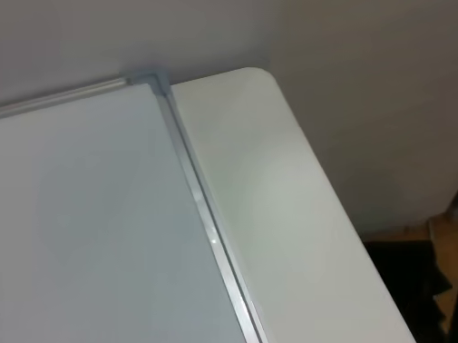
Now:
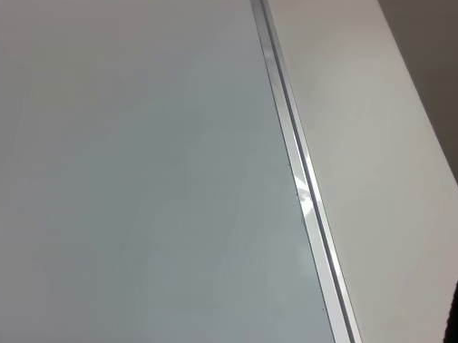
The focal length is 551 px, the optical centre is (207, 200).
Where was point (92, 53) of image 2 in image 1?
[17, 221]
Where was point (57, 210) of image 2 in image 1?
out of view
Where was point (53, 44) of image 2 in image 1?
out of view
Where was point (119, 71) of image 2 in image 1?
[48, 237]
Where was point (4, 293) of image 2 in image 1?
out of view
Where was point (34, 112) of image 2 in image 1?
out of view
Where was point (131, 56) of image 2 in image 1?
[59, 216]
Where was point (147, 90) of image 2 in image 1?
[81, 254]
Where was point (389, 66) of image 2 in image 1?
[312, 180]
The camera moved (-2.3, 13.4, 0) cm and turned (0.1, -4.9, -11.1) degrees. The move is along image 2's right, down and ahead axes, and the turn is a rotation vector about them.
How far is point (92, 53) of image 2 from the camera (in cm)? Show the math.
Match in image 1: (17, 221)
Lens distortion: small
Without the rotation = (17, 221) rotated by (-0.1, 4.9, 11.1) degrees = (68, 190)
Parallax in y = 190 - 53 = 137 px
Pixels from centre = 190 - 200 = -10 px
Depth = (focal length * move down - pixels from centre * move ahead) / parallax = (551 * 13.4 - (-10) * 0) / 137 = (7383.4 - 0) / 137 = 7383.4 / 137 = 53.9 cm
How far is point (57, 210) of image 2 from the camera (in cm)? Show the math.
Match in image 1: out of view, so can't triangulate
Estimated depth ≈ 42.8 cm
